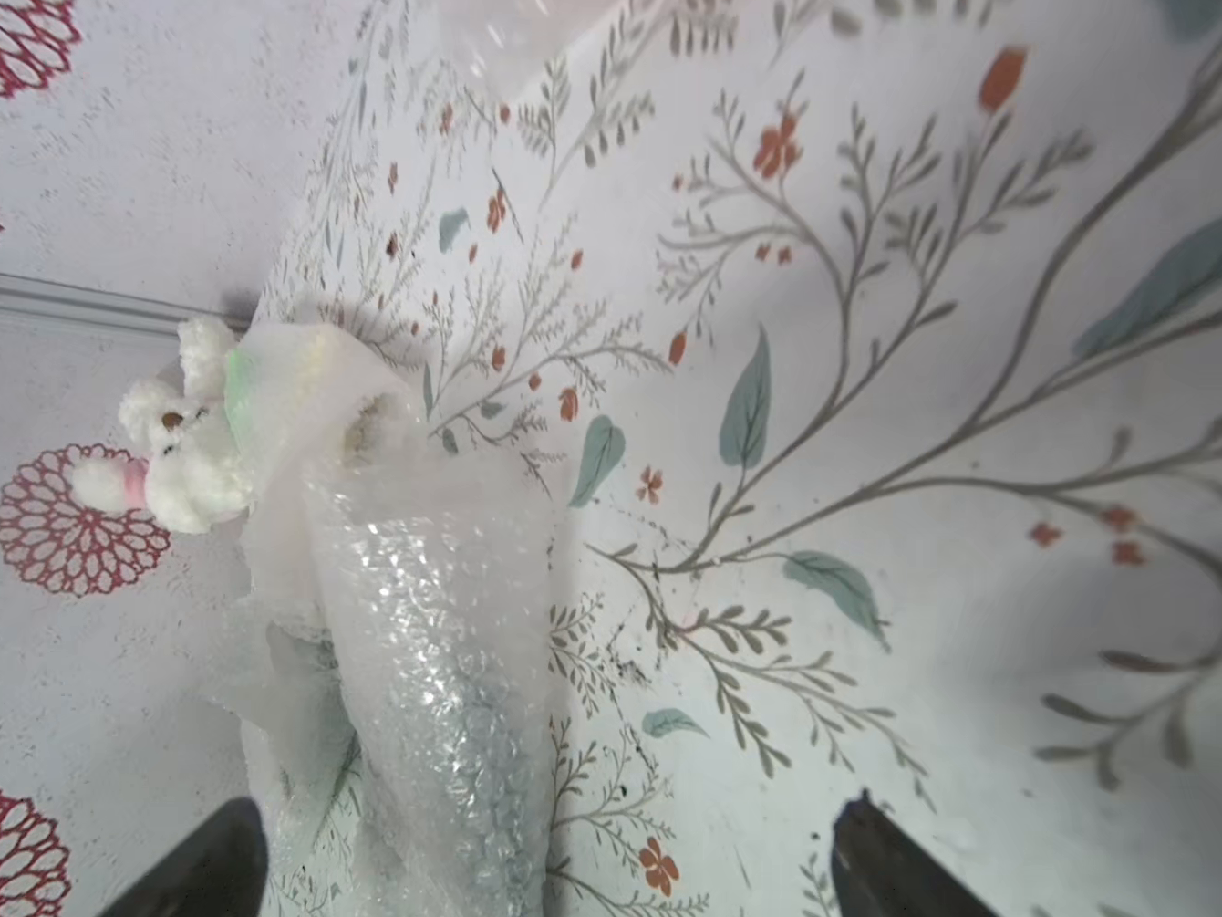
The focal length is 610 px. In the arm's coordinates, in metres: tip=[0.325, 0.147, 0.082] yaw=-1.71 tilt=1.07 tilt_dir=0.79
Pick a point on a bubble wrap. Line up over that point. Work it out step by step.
Bubble wrap: at (432, 535)
Spot straight below the gripper: (827, 758)
Error right in the picture ~ -0.112 m
Error up in the picture ~ 0.048 m
Picture right, in the arm's axes = (cos(yaw), sin(yaw)) = (cos(-1.71), sin(-1.71)) = (-0.139, -0.990)
Picture up, in the arm's axes = (-sin(yaw), cos(yaw)) = (0.990, -0.139)
Move = error right * picture right + error up * picture up = -0.112 * (-0.139, -0.990) + 0.048 * (0.990, -0.139) = (0.063, 0.104) m
Goal = tip + move = (0.325, 0.147) + (0.063, 0.104) = (0.388, 0.251) m
Distance to move = sqrt(0.063**2 + 0.104**2) = 0.122 m
Lined up to begin with (within 0.02 m)? 0.122 >= 0.02, so no
